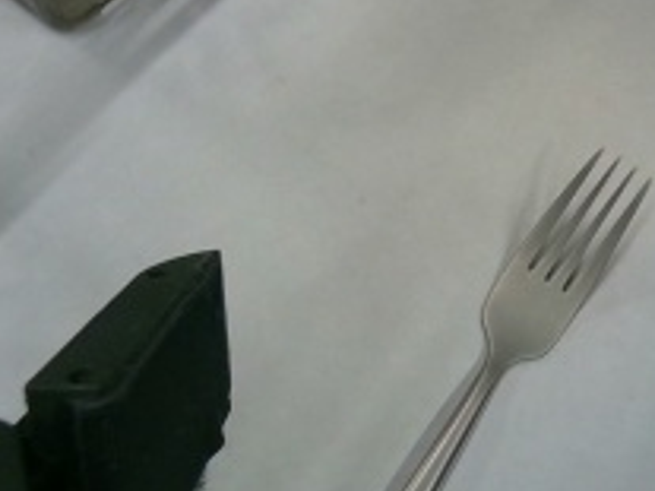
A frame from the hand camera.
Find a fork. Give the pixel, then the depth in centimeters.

<558, 274>, 19.9 cm

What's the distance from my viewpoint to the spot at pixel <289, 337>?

That's 19.4 cm.

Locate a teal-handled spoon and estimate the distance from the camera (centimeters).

No teal-handled spoon in view, so I can't say.

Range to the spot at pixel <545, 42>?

23.0 cm.

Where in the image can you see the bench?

The camera can't see the bench from here.

